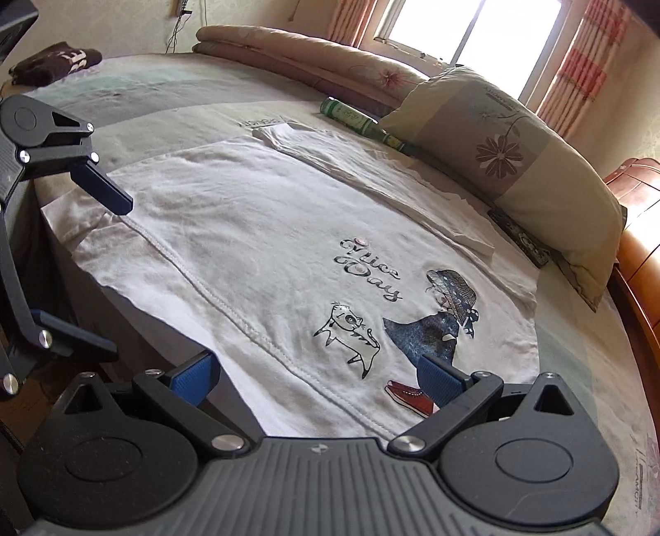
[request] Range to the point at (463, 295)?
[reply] 29.8 cm.
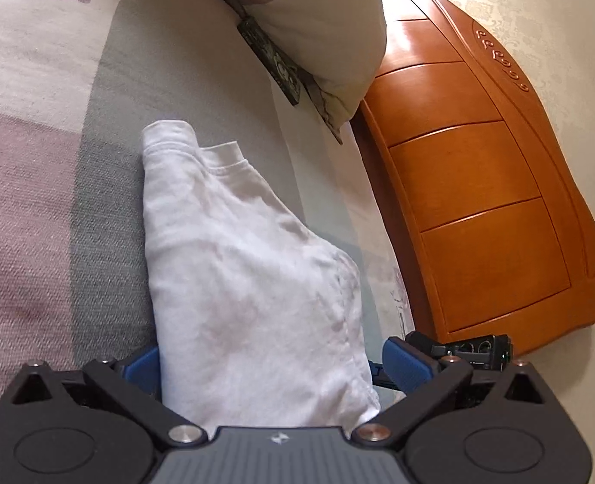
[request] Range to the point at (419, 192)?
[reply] 79.7 cm.
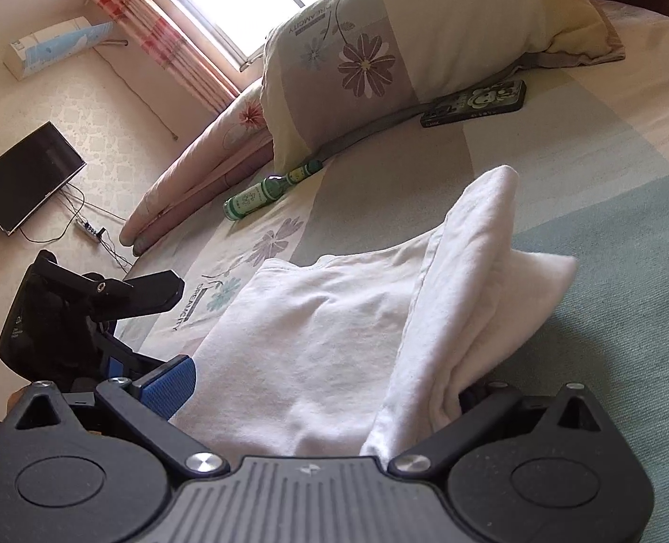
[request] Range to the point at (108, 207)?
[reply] 195.6 cm.
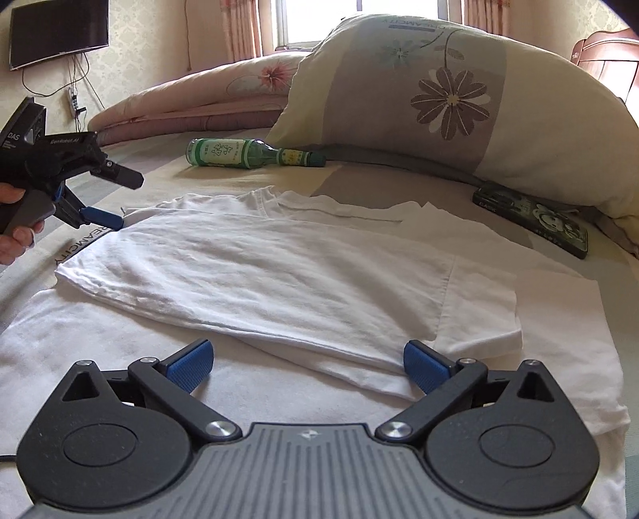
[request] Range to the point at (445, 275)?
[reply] 19.7 cm.
